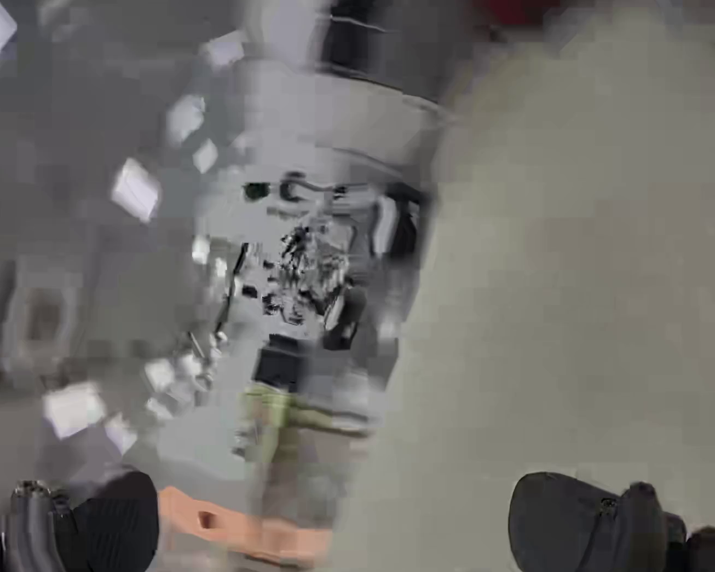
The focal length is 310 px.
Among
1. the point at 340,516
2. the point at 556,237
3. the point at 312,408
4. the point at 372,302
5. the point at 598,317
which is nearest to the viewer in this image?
the point at 598,317

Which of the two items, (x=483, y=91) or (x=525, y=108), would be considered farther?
(x=483, y=91)

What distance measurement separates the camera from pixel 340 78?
7.876ft

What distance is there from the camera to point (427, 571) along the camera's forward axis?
1.323ft

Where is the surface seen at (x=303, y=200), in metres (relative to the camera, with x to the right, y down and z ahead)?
(-0.444, -0.726, 2.528)

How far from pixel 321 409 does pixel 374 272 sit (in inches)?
69.80

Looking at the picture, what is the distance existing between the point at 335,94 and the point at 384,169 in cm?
113.3

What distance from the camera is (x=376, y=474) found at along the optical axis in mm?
807

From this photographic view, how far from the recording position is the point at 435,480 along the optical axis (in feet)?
1.835

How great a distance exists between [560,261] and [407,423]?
581 millimetres

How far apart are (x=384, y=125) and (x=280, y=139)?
130.9 centimetres

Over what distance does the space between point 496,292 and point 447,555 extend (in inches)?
21.67

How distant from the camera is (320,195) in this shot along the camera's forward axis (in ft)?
8.092

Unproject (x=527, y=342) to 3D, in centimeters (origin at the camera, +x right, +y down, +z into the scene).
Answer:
(31.1, 9.4, 50.9)

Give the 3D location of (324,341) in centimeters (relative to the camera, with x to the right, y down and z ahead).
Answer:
(-40.6, 67.9, 376.6)

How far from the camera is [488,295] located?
0.695 meters

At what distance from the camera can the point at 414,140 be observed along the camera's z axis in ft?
9.648

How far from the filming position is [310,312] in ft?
12.716

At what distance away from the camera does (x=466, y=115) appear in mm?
1140

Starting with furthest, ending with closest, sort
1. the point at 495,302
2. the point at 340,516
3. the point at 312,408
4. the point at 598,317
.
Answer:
the point at 312,408, the point at 340,516, the point at 495,302, the point at 598,317

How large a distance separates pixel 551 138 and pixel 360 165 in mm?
3230

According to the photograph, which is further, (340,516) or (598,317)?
(340,516)

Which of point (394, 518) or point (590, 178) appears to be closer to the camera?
point (590, 178)
